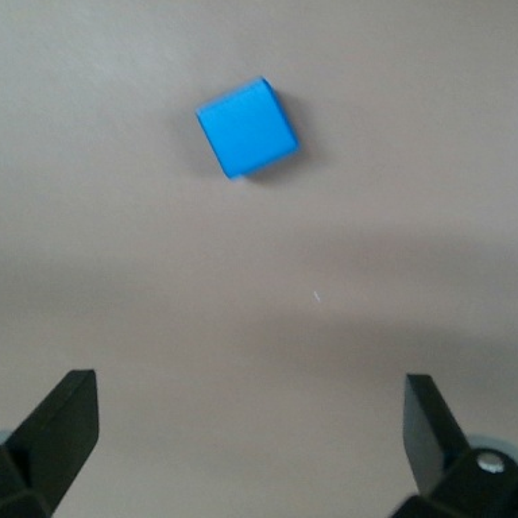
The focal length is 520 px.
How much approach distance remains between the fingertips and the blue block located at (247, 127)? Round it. 17 centimeters
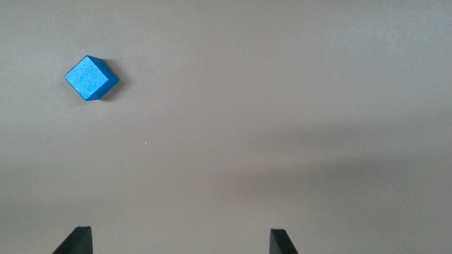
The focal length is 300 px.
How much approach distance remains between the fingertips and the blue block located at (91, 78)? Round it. 29 centimeters
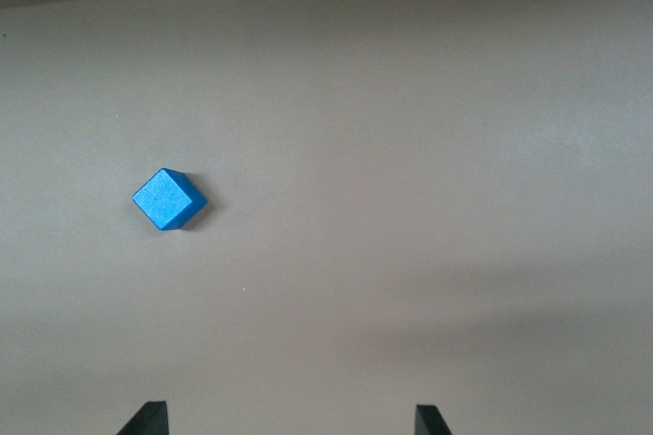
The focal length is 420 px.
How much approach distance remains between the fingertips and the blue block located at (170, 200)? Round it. 29 centimeters
